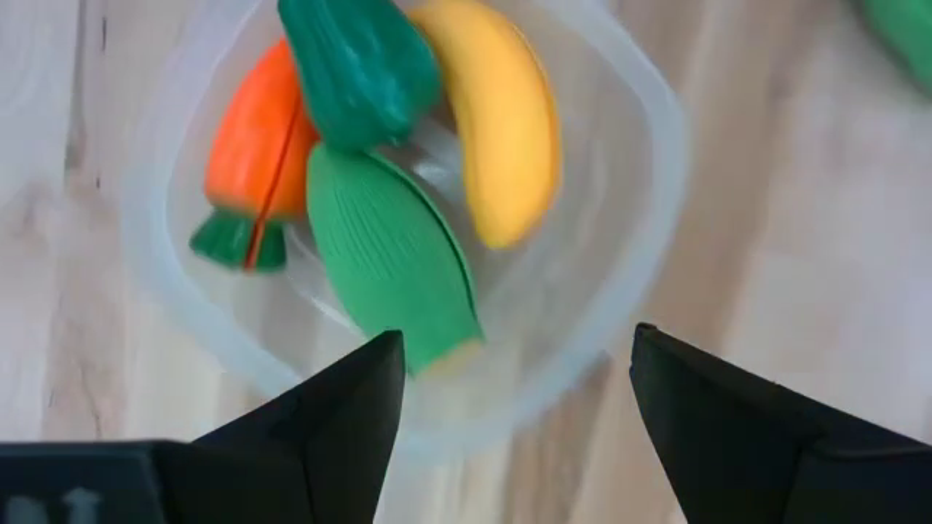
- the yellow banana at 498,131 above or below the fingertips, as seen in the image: above
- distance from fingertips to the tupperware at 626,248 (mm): 108
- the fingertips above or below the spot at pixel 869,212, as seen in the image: below
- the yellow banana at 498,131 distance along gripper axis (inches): 2.8
